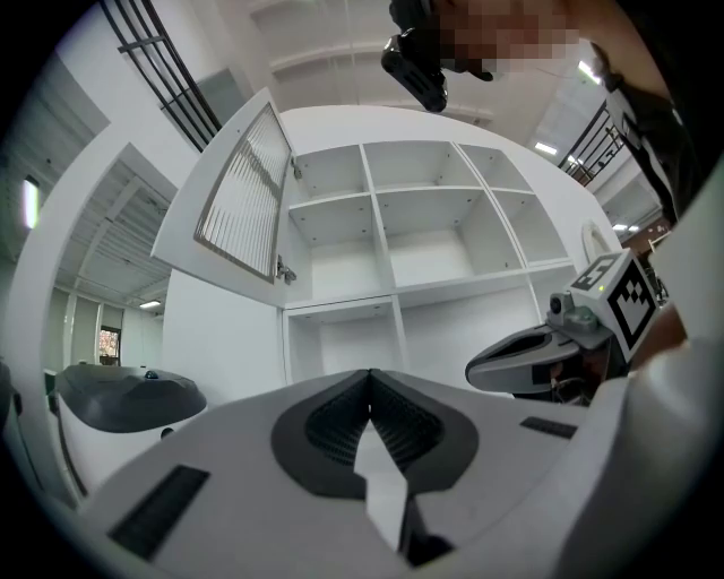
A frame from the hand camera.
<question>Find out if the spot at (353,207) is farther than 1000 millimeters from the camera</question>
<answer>Nope</answer>
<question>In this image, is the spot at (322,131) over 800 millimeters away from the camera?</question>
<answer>Yep</answer>
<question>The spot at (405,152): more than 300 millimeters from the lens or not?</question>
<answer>Yep</answer>
